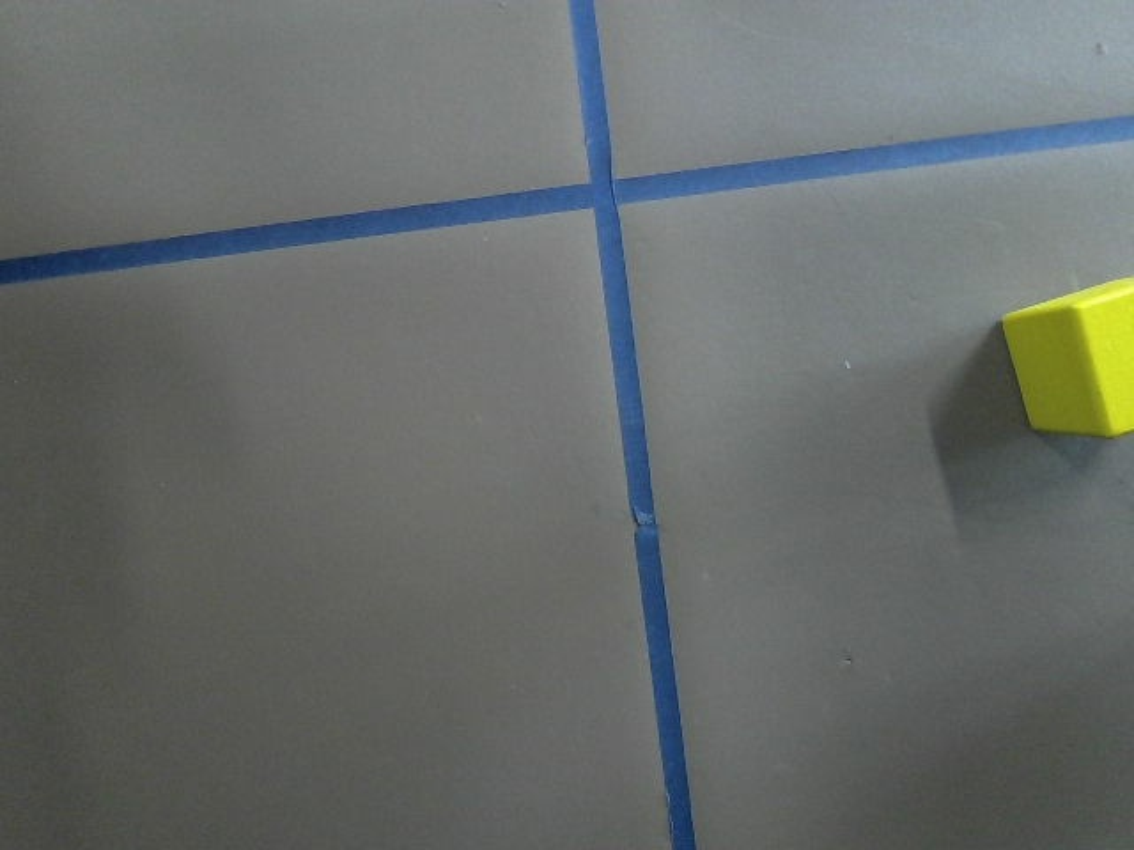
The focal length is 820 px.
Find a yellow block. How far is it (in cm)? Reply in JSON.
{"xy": [1072, 340], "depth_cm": 29.2}
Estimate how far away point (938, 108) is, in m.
0.33
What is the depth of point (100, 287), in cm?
33.0
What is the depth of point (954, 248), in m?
0.33
